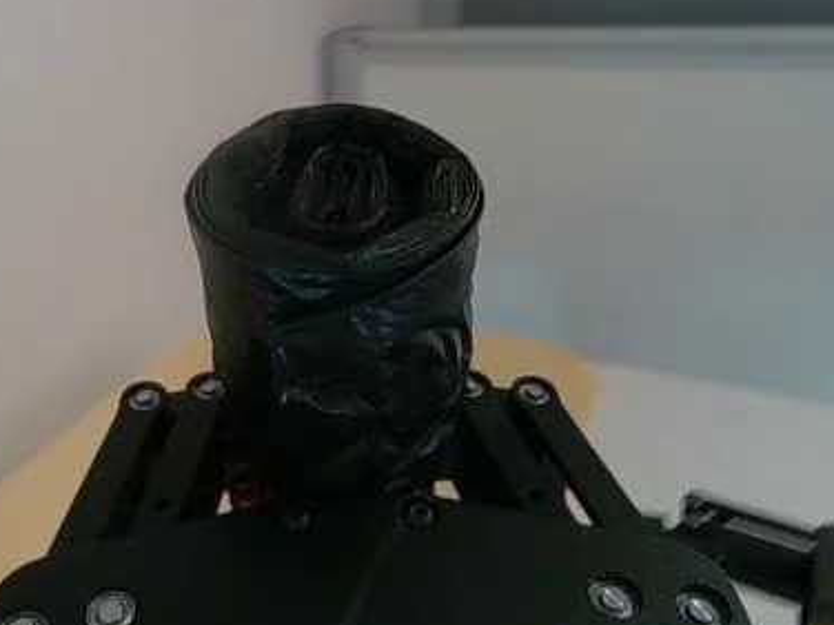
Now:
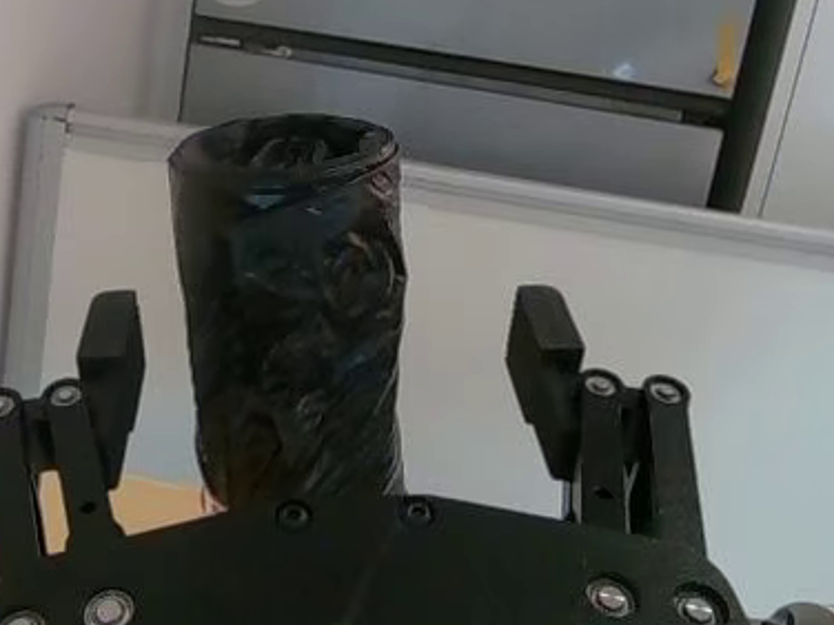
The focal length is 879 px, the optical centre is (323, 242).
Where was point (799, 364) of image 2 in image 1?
out of view
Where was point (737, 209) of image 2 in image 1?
out of view
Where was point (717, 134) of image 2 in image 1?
out of view
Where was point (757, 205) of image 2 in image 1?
out of view
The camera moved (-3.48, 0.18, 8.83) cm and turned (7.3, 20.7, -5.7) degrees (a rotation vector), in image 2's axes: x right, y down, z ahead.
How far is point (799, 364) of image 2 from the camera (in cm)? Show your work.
In image 1: out of view, so can't triangulate
Depth by eye ≈ 63.2 cm
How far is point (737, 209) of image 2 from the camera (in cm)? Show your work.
In image 1: out of view, so can't triangulate
Depth by eye ≈ 86.8 cm
